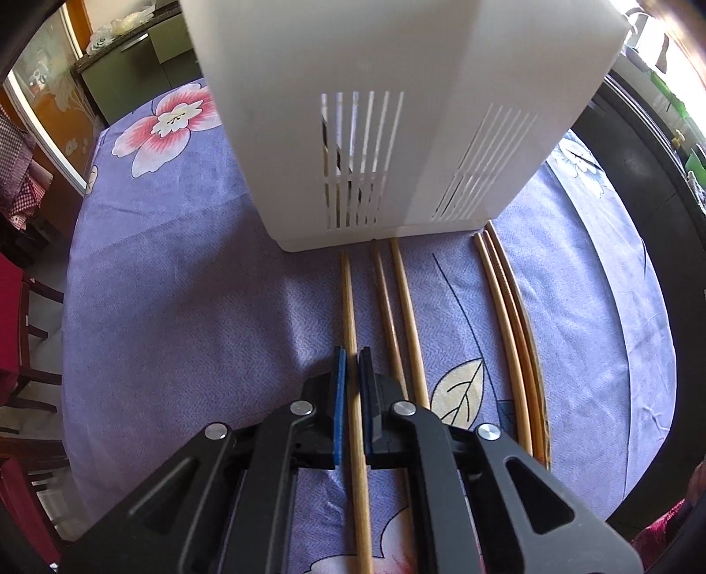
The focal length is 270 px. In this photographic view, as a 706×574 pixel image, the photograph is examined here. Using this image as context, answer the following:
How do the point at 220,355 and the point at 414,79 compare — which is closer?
the point at 414,79

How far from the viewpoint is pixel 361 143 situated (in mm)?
78

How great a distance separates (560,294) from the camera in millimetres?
146

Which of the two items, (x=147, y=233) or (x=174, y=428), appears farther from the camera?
(x=147, y=233)

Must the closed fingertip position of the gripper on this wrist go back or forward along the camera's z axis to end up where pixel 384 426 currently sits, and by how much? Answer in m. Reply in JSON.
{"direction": "back", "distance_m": 0.058}

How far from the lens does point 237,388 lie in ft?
0.395

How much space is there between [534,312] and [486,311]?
38mm

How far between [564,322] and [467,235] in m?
0.091

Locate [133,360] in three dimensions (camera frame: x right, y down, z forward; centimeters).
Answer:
(-13.0, 4.2, 12.0)

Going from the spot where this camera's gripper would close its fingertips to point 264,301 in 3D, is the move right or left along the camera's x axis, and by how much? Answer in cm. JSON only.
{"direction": "left", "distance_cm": 4.5}

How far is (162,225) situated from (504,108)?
0.201 m

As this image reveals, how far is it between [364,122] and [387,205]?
1.94 inches

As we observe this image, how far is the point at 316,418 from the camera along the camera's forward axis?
0.249 ft

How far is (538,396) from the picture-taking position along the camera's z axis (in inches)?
4.74

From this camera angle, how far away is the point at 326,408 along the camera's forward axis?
0.080 m

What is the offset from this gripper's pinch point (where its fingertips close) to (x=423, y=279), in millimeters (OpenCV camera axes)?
(40, -40, 14)

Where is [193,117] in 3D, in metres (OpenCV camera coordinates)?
(-0.156, -0.171, 0.196)

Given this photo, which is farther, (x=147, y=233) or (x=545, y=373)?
(x=147, y=233)

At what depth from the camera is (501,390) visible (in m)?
0.125

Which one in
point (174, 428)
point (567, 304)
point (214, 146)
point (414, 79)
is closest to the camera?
point (414, 79)

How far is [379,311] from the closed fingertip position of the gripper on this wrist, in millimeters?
28

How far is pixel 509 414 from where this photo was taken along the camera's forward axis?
12.0 centimetres

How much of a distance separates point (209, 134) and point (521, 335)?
10.85 inches

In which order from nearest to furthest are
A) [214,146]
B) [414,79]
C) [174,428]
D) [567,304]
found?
[414,79], [174,428], [567,304], [214,146]

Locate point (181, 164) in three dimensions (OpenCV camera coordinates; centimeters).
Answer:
(-13.6, -10.1, 17.1)

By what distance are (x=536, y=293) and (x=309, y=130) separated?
0.160 metres

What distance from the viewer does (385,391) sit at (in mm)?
88
